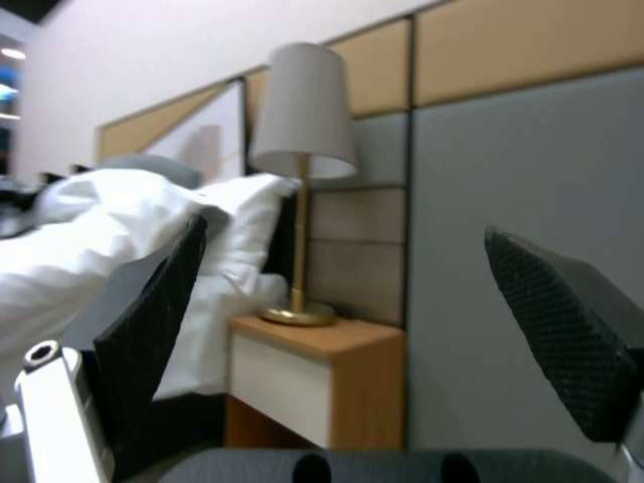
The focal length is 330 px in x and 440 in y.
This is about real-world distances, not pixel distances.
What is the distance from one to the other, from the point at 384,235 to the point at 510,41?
49.2 cm

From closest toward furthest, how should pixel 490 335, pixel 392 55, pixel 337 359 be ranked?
pixel 337 359 < pixel 490 335 < pixel 392 55

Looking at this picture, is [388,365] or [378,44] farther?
[378,44]

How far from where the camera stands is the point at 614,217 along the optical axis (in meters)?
0.685

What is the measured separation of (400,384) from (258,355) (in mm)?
385

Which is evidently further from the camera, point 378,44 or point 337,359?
point 378,44

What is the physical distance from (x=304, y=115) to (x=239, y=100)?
621 millimetres

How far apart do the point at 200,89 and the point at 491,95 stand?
1395mm

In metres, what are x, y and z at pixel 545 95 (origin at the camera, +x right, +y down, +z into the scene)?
(0.526, -0.257, 0.760)

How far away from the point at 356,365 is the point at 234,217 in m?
0.532

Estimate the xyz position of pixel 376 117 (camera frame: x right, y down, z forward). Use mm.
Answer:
(168, -287, 1005)

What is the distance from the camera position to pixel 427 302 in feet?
2.987

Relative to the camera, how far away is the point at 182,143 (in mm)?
1587

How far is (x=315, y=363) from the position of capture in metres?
0.692

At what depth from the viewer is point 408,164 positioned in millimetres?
947

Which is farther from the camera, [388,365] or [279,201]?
[279,201]

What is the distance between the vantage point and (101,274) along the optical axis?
628mm

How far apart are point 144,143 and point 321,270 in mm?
1511

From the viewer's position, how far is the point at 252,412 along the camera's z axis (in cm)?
95.0

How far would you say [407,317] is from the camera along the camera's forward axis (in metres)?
0.943

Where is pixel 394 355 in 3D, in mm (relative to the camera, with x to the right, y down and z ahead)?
(191, 226, 855)

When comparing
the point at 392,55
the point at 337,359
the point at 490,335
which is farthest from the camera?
the point at 392,55

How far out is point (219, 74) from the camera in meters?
1.600
